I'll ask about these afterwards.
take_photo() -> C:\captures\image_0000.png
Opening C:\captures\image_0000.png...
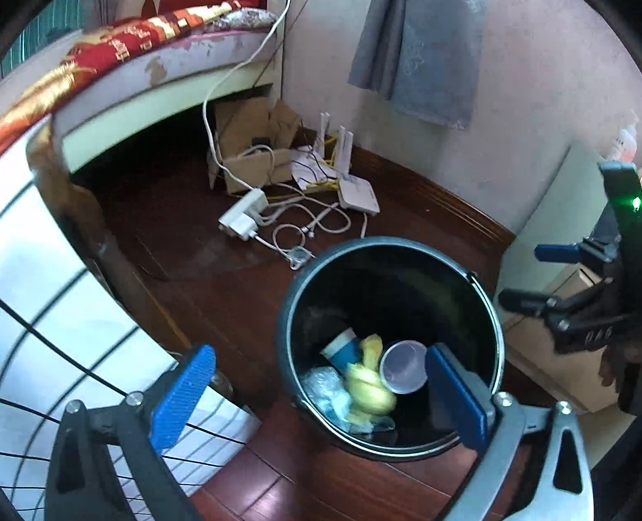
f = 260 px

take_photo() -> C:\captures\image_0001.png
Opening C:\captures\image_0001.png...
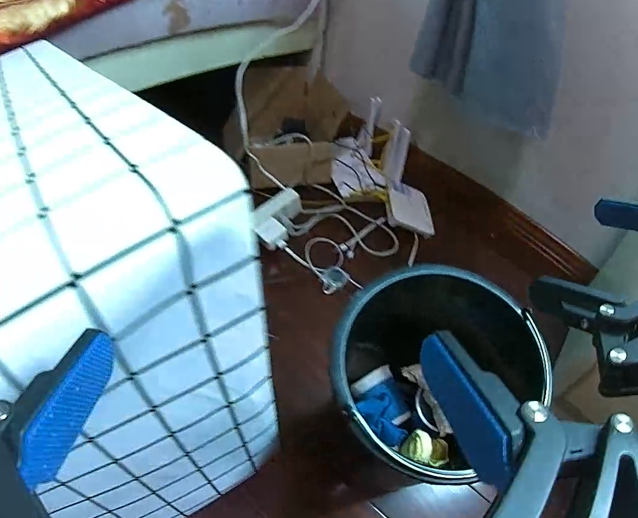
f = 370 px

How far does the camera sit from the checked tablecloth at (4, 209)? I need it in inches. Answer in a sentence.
It's about 4.9 inches away.
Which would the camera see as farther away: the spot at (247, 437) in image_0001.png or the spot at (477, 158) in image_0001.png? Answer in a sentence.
The spot at (477, 158) in image_0001.png is the farther one.
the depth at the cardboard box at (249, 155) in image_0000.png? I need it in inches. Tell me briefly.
Approximately 25.4 inches.
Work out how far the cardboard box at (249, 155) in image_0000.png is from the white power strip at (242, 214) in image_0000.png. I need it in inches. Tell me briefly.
Approximately 7.6 inches.
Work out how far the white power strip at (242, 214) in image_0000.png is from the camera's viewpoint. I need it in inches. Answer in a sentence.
It's 22.8 inches away.
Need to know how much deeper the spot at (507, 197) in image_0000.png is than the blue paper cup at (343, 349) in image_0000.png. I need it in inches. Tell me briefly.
Looks like 7.0 inches.
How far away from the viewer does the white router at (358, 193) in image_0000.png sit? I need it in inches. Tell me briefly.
Maybe 27.1 inches.
